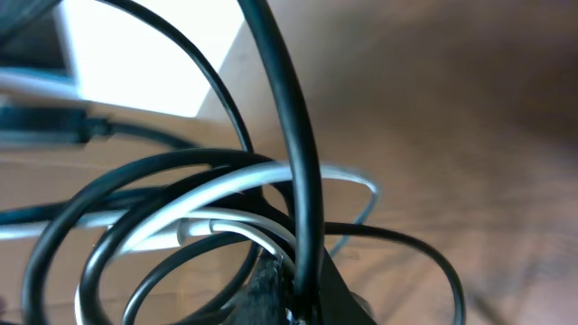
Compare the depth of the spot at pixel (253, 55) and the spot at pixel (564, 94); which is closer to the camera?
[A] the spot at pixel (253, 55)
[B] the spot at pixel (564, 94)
[B] the spot at pixel (564, 94)
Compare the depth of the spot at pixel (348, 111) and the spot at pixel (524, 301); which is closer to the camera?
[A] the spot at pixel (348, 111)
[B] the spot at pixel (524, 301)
[B] the spot at pixel (524, 301)
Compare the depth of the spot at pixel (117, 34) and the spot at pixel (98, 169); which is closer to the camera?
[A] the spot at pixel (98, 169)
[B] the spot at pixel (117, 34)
[B] the spot at pixel (117, 34)
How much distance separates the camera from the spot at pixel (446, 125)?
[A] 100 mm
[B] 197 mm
[B] 197 mm
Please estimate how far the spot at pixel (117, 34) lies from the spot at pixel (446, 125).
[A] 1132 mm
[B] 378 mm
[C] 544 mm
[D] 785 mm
[D] 785 mm
